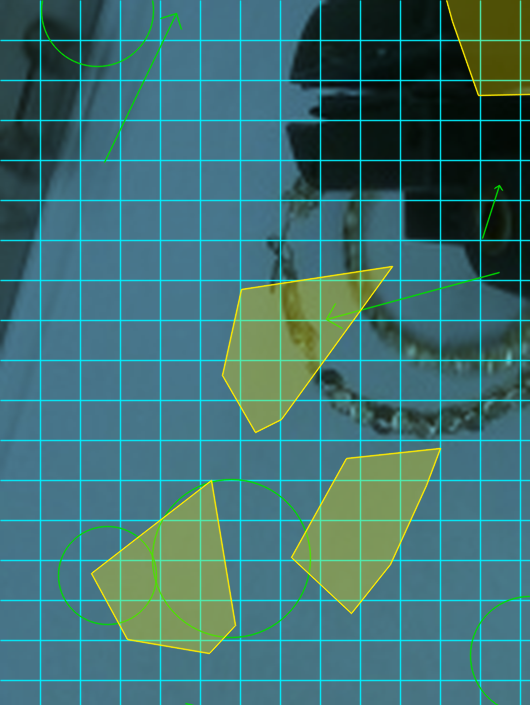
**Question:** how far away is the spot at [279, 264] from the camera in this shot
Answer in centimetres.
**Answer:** About 17 cm

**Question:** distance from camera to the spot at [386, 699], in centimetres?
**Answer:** About 18 cm

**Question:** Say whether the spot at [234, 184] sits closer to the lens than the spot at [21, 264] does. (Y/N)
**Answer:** Y

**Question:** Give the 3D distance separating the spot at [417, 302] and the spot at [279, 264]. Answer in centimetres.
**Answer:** About 3 cm

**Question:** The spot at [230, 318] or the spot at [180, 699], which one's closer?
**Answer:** The spot at [230, 318]

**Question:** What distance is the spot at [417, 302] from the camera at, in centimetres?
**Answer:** About 15 cm

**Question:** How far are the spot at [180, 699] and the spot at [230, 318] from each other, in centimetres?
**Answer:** About 9 cm

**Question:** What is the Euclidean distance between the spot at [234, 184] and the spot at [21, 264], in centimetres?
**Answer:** About 7 cm

